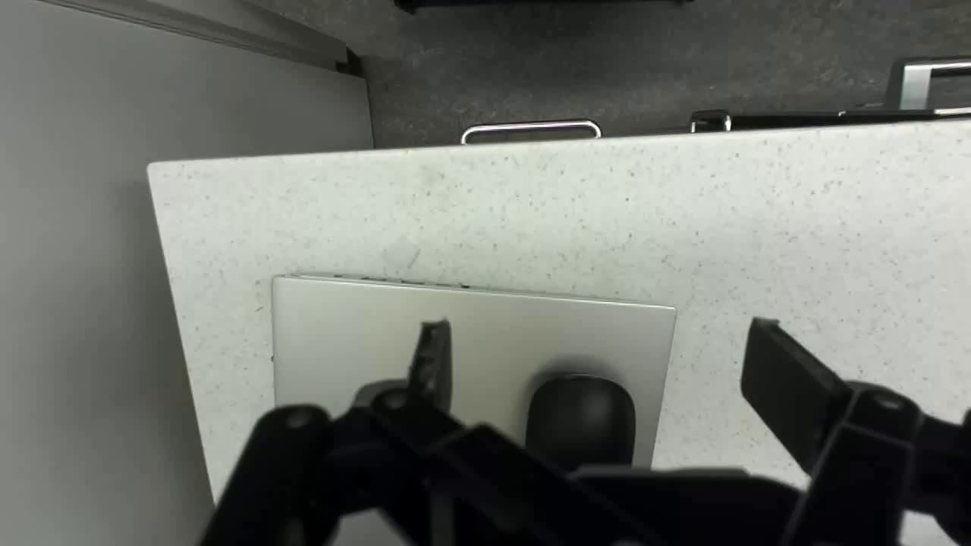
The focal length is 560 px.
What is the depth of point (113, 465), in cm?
50.4
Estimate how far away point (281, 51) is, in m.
0.88
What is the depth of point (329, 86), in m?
1.01
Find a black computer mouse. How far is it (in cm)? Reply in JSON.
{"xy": [582, 420], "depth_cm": 31.1}
